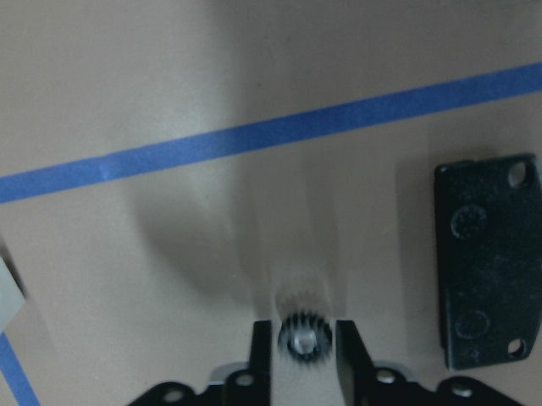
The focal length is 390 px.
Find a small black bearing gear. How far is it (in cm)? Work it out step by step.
Pixel: (306, 334)
Endpoints: (279, 337), (331, 337)
Size in the image = 331 - 279 = 52 px
Real size ≈ 2.1 cm
Depth = focal length × real size / size in the image = 390 × 2.1 / 52 = 15.8 cm
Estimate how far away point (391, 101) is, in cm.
14.1
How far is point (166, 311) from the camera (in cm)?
16.6
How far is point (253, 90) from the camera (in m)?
0.139
